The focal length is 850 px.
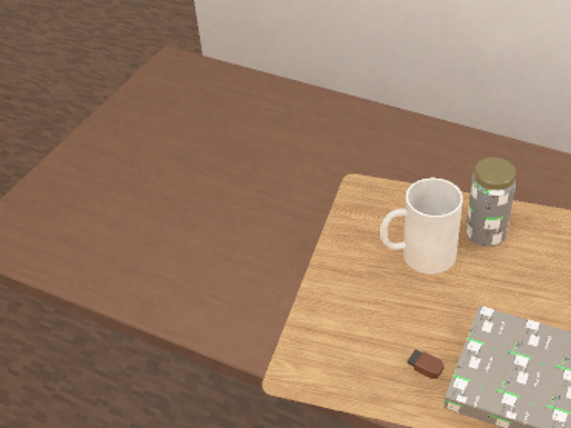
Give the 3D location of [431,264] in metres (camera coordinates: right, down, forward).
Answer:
(0.207, 0.070, 1.188)

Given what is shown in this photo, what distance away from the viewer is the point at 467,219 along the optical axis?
1231 mm

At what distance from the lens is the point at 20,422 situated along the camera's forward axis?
2067 mm

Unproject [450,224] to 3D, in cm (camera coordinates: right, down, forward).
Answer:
(22.4, 1.3, 113.7)

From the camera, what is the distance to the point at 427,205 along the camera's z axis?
47.63 inches

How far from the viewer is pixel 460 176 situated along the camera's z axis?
52.91 inches

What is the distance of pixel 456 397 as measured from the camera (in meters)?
1.026

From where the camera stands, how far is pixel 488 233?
120.4 centimetres

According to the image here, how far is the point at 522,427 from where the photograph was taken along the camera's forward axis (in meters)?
1.001

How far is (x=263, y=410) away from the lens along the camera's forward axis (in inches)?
80.37

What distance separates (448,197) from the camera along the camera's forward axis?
1.185 metres
